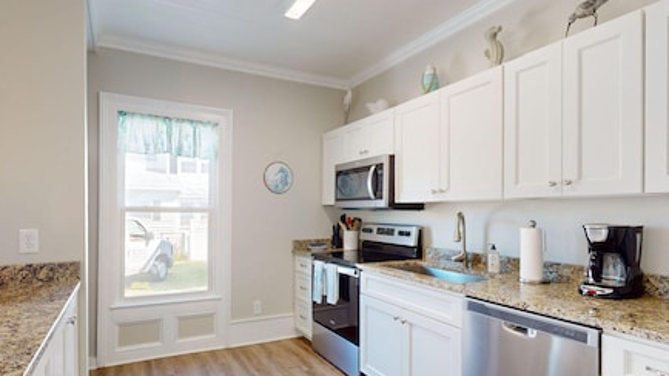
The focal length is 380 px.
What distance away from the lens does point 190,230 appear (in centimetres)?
342

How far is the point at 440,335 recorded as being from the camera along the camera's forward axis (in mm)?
2148

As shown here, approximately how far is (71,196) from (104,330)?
165 centimetres

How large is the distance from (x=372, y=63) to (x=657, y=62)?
2.40 m

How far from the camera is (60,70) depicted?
191 centimetres

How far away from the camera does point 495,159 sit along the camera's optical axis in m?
2.33

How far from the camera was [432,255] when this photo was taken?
313 cm

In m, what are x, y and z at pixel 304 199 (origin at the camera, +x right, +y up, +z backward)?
(-0.34, -0.13, -3.95)

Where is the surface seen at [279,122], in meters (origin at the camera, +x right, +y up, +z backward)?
(-0.58, 0.65, -3.86)

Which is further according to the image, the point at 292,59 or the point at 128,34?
the point at 292,59

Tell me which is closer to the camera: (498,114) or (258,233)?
(498,114)

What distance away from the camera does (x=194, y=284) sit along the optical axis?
3418mm

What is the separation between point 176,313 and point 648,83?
3.51 metres

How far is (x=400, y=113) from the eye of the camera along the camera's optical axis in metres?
3.05

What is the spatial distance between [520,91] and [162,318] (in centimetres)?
321

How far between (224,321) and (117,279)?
1024 mm

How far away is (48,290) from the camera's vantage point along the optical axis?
166cm

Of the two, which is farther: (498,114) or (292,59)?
(292,59)

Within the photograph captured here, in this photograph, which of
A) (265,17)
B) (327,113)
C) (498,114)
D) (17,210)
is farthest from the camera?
(327,113)

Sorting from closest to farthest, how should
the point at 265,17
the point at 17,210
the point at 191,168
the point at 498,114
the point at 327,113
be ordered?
the point at 17,210
the point at 498,114
the point at 265,17
the point at 191,168
the point at 327,113

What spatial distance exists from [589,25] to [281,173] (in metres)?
2.60

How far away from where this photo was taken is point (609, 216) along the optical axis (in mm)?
2107

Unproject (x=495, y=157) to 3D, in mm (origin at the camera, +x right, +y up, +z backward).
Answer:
(925, 166, -2331)
